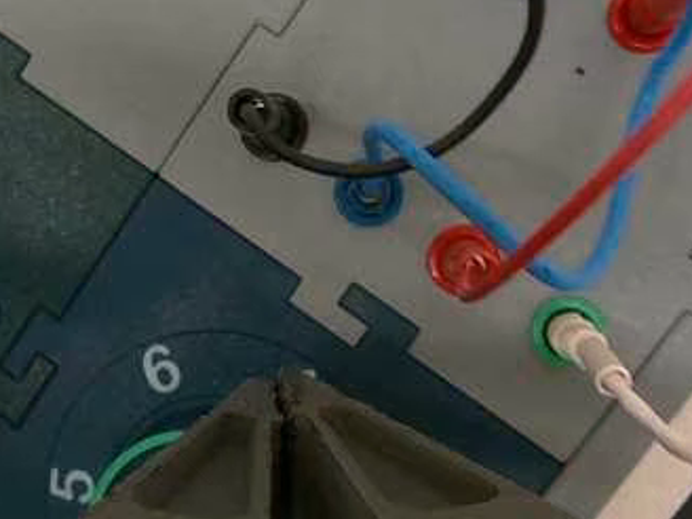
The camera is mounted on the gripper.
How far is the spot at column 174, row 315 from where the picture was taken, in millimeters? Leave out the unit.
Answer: 184
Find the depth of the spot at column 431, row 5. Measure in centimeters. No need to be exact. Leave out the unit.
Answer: 18
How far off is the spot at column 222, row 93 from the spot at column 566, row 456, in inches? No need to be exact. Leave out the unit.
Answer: 4
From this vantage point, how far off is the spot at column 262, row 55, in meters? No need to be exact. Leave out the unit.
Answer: 0.18
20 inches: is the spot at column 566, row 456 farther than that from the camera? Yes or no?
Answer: no
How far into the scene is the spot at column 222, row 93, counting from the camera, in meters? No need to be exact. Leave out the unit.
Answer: 0.18
